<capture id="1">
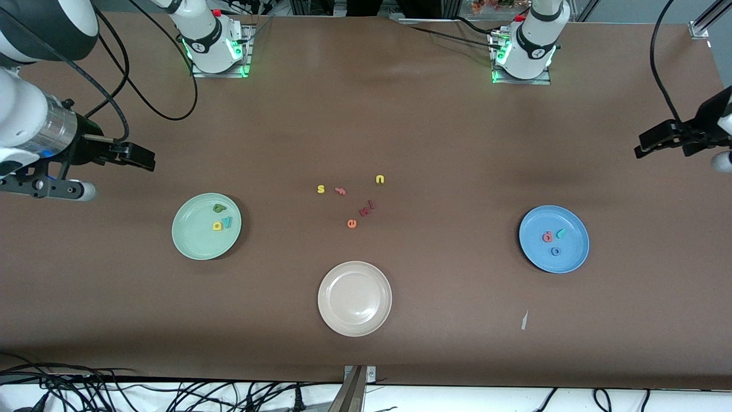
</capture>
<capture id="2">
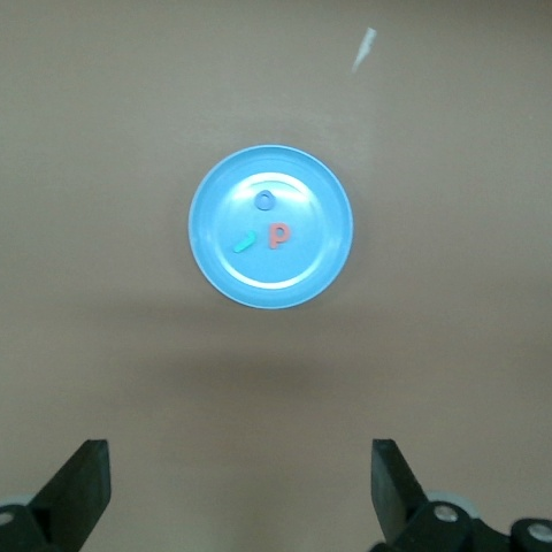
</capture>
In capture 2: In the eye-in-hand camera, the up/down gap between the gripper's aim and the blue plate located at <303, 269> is 4 cm up.
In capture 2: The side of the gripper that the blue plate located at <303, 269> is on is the right.
